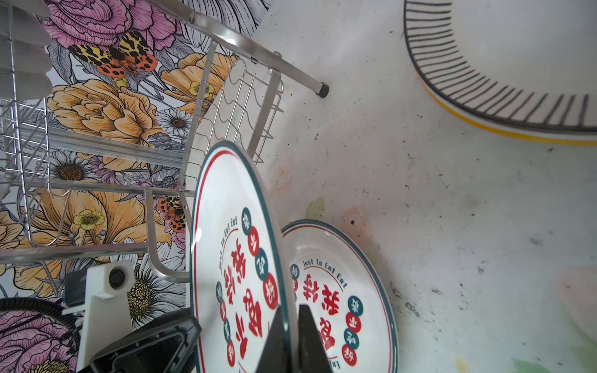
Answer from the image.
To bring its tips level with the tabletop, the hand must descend 5 in.
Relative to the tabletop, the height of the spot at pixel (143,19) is 7 in.
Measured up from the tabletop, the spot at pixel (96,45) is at 10 in.
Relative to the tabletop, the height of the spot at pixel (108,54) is 9 in.
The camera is 8 in above the tabletop.
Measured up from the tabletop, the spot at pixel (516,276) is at 0 in.
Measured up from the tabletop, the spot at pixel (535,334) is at 0 in.
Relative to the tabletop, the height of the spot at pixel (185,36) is 4 in.
